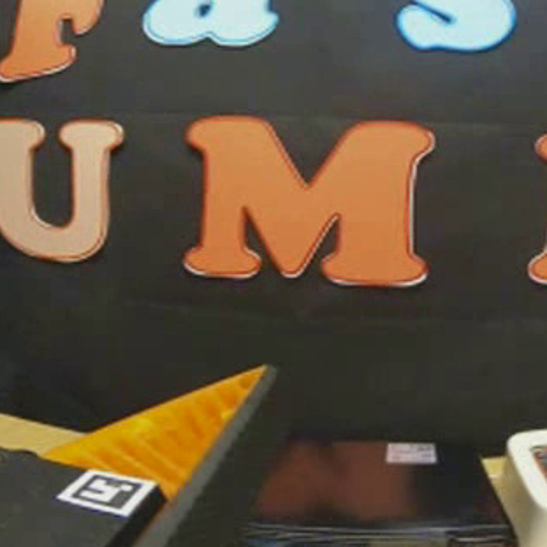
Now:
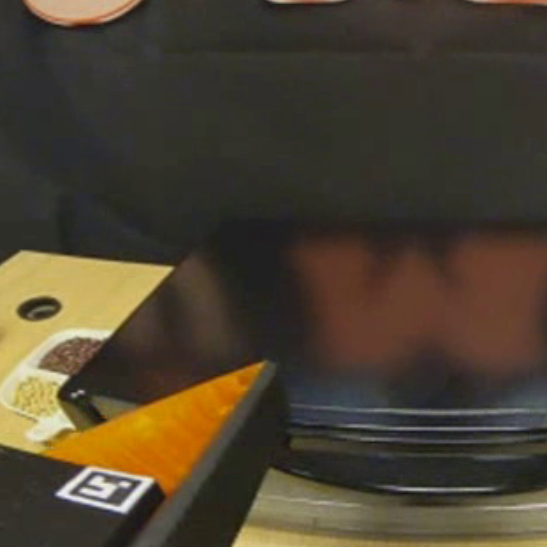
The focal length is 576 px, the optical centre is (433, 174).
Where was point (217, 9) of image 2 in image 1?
[154, 269]
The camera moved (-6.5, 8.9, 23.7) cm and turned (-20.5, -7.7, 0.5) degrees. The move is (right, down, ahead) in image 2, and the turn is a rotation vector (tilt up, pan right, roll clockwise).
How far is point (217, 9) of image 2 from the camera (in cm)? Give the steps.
Same point in image 1: (154, 269)
Lens distortion: too large to triangulate
Estimated depth ~ 61.3 cm
